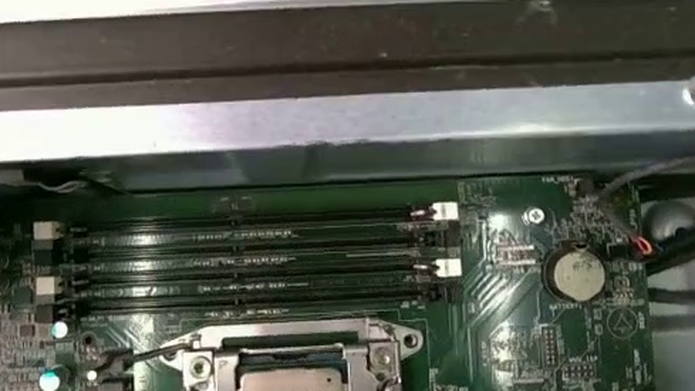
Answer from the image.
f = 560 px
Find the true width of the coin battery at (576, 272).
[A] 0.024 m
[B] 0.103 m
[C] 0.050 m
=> A
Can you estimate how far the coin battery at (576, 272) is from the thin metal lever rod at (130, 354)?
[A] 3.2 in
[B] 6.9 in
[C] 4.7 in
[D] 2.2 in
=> B
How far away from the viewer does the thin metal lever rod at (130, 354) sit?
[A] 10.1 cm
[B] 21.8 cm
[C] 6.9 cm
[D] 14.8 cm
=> B
